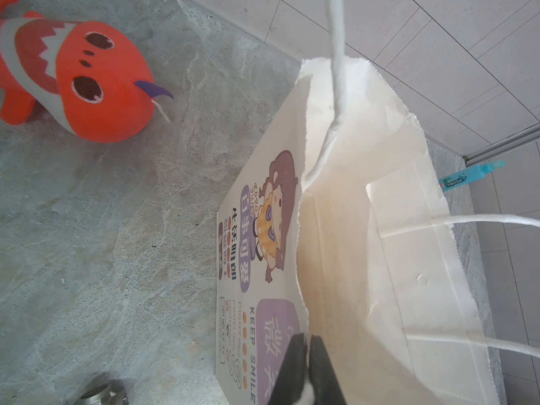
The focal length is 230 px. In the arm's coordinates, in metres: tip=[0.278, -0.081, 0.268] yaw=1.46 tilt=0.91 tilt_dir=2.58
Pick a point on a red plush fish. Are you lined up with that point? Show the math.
Red plush fish: at (73, 65)
Where the gripper would land, going straight down: (268, 333)
Error right in the image ≈ -0.165 m
Error up in the image ≈ 0.222 m
Image right, in the arm's axes = (cos(yaw), sin(yaw)) = (cos(1.46), sin(1.46)) = (0.111, 0.994)
Image up, in the arm's axes = (-sin(yaw), cos(yaw)) = (-0.994, 0.111)
Move = error right × image right + error up × image up = -0.165 × (0.111, 0.994) + 0.222 × (-0.994, 0.111) = (-0.239, -0.139) m
Goal = tip + move = (0.278, -0.081) + (-0.239, -0.139) = (0.039, -0.220) m
Length of the move = √((-0.239)² + (-0.139)²) = 0.276 m
Lined up (within 0.02 m)? 0.276 ≥ 0.02, so no
